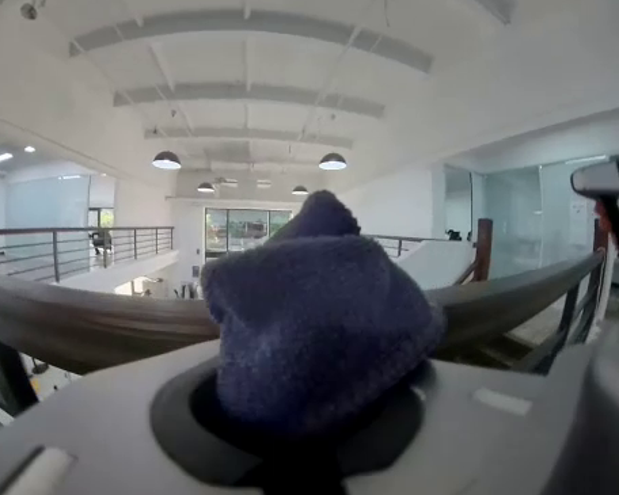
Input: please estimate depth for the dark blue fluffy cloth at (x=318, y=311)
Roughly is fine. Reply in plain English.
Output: 0.1 meters.
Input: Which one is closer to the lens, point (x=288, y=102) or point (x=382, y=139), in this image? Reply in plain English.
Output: That's point (x=288, y=102).
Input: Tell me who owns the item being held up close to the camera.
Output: I can't tell from the photo who owns it.
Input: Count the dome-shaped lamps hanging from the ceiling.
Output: There are four dome-shaped lamps hanging from the ceiling.
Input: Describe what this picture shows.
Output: A dark blue fuzzy cloth sits in front of the camera by a dark railing, overlooking a bright, white, two-level interior with hanging lamps, glass partitions and a large window at the far end.
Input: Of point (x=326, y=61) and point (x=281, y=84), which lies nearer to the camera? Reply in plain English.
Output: Closer: point (x=326, y=61)
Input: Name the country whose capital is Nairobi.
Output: Nairobi is the capital of Kenya.
